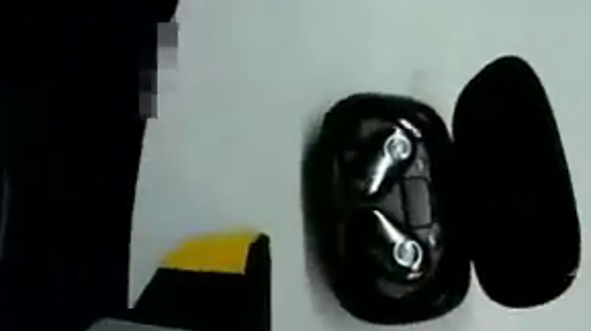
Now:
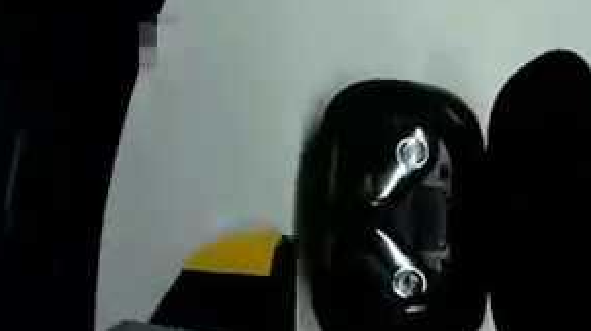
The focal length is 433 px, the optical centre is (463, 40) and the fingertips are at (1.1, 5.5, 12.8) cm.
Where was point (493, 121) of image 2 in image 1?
[457, 119]
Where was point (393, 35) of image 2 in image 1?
[369, 56]
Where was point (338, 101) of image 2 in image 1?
[332, 113]
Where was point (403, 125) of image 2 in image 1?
[387, 129]
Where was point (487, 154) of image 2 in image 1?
[454, 146]
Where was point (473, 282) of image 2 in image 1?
[458, 253]
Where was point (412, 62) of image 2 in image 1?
[386, 77]
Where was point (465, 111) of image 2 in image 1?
[432, 114]
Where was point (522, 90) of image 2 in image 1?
[478, 92]
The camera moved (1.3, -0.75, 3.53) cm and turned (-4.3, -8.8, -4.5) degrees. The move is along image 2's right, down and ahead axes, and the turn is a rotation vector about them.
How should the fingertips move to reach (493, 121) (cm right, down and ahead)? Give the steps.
Match in image 1: (457, 119)
Lens distortion: small
With the camera's turn undone = (457, 119) rotated by (4.3, 8.8, 4.5) degrees = (519, 88)
Disparity in y = 88 - 121 = -33 px
Pixels from centre = 88 - 40 = 48 px
Depth = (focal length × move down - pixels from centre × move ahead) / disparity = (433 × (-0.75) - 48 × 3.53) / (-33) = (-324.75 - 169.44) / (-33) = -494.19 / (-33) = 15.0 cm
Right of the camera = (x - centre x) × depth / focal length = (493 - 463) × 15.0 / 433 = 1.0 cm
Down from the camera = (y - centre y) × depth / focal length = (121 - 40) × 15.0 / 433 = 2.8 cm
From the fingertips = (right, down, depth) - fingertips = (1.0, 2.8, 15.0) - (1.1, 5.5, 12.8) = (-0.1, -2.7, 2.2) cm
If I closed now, would that point be between the fingertips? no
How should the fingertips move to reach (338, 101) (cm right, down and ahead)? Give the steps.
Match in image 1: (332, 113)
Lens distortion: small
With the camera's turn undone = (332, 113) rotated by (4.3, 8.8, 4.5) degrees = (399, 71)
Disparity in x = 399 - 338 = 61 px
Pixels from centre = 399 - 463 = -64 px
Depth = (focal length × move right - pixels from centre × move ahead) / disparity = (433 × 1.3 - (-64) × 3.53) / 61 = (562.9 - (-225.92)) / 61 = 788.82 / 61 = 12.9 cm
Right of the camera ≈ -3.9 cm
Down from the camera ≈ 1.9 cm
From the fingertips = (right, down, depth) - fingertips = (-3.9, 1.9, 12.9) - (1.1, 5.5, 12.8) = (-5.0, -3.6, 0.1) cm
If I closed now, would that point be between the fingertips? no
